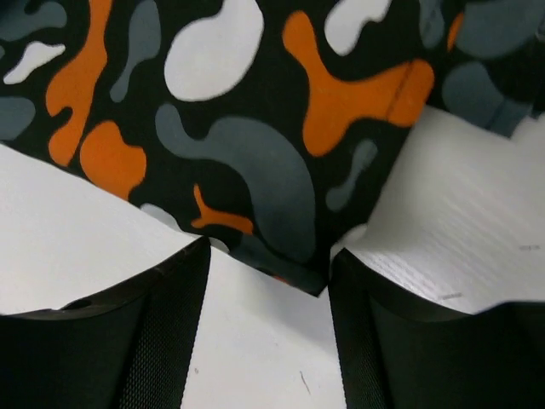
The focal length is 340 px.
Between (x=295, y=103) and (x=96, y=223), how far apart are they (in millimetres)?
145

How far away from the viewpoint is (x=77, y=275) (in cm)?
21.2

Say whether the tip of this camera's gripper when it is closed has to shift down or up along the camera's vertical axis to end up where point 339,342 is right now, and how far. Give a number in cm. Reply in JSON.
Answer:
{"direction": "down", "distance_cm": 2.9}

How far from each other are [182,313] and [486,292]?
0.124m

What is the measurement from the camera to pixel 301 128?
4.28 inches

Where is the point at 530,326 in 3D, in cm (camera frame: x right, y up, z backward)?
(2.5, -1.2, -3.2)

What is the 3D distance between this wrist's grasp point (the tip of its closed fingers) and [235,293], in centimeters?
4.7

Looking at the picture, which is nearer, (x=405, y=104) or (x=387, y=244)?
(x=405, y=104)

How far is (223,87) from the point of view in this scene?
0.367 feet

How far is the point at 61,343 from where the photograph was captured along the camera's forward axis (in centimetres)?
4.9

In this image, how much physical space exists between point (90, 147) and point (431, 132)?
127 millimetres

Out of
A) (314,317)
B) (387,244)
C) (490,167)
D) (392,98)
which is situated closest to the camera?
(392,98)

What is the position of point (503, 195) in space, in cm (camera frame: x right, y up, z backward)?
(8.4, 0.2, -12.5)

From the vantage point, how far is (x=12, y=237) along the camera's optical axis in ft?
0.711

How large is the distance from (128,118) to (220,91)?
36 millimetres

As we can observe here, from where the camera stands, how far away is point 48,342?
0.047m

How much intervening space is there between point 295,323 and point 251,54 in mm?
132

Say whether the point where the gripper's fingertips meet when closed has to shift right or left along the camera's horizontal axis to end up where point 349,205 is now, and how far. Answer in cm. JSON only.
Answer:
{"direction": "right", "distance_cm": 3.0}

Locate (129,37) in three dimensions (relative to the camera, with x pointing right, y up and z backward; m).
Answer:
(-0.053, 0.058, -0.117)

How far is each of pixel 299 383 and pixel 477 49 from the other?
18.3 cm

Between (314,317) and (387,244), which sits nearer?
(387,244)

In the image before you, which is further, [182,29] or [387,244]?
[387,244]

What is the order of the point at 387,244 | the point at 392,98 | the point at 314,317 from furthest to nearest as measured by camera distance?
1. the point at 314,317
2. the point at 387,244
3. the point at 392,98

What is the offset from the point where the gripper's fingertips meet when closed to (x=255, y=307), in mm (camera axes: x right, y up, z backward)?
(-7, -37, -31)

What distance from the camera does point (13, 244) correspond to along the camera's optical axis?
219 mm

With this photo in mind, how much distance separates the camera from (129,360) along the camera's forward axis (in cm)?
7.1

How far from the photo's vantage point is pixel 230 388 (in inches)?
8.32
